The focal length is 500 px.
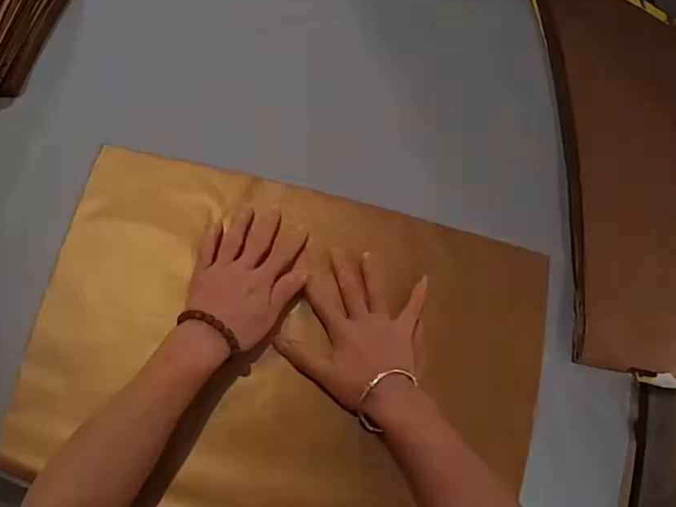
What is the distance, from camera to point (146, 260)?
1.444 ft

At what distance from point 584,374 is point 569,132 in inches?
12.08

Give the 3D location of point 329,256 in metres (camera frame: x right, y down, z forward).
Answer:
(-0.009, 0.003, 0.480)

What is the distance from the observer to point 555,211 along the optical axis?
554mm

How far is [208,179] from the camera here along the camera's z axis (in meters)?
0.484

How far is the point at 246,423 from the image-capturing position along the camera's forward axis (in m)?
0.418

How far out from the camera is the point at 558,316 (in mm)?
505

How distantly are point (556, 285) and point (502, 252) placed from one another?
2.90 inches

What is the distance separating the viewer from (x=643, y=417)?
0.486 meters

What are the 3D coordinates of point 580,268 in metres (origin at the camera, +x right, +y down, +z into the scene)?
(0.281, 0.014, 0.524)

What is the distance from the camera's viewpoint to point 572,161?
580 mm

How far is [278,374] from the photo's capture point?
438 millimetres

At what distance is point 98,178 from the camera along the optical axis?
467 mm

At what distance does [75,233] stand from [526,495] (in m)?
0.526

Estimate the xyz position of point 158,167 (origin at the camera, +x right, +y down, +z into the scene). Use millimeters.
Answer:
(-181, -90, 481)
